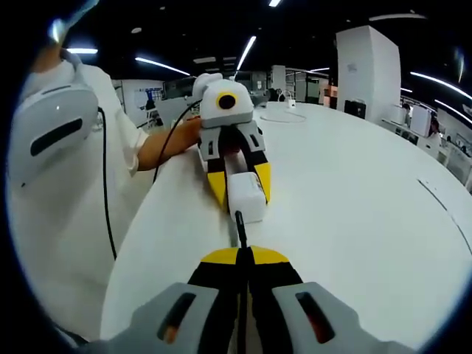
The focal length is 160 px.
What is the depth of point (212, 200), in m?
0.199
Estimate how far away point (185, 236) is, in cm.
14.9
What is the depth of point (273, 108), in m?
0.945
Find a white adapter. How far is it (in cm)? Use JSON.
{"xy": [246, 197], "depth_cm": 14.9}
